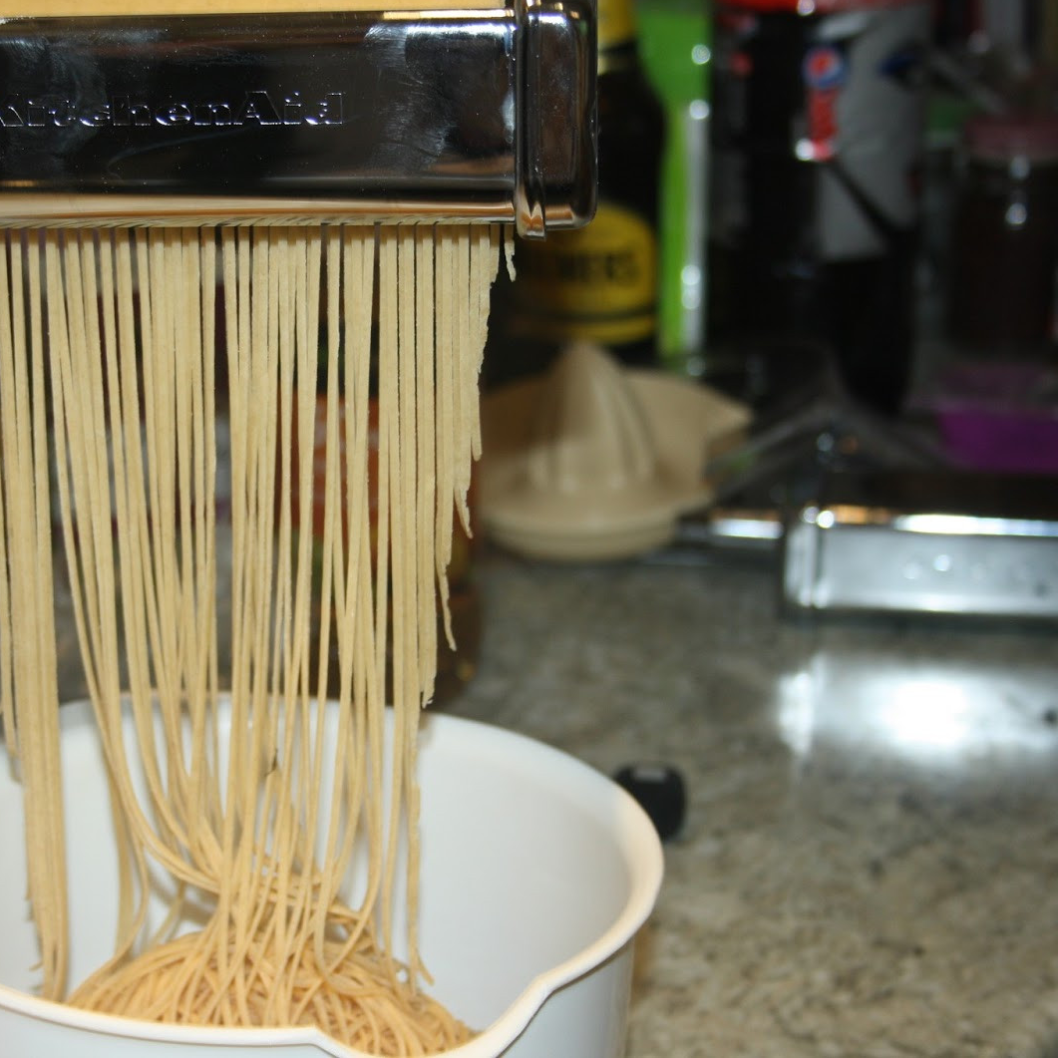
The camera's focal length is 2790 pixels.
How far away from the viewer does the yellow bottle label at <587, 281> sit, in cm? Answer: Approx. 95.2 centimeters.
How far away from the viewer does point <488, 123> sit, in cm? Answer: Approx. 50.3 centimeters.
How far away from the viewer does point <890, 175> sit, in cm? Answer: Approx. 93.5 centimeters.
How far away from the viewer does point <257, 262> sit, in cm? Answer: Approx. 55.3 centimeters.
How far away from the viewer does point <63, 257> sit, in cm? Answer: Approx. 56.6 centimeters.
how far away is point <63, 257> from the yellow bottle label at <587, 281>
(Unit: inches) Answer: Approx. 16.4 inches.
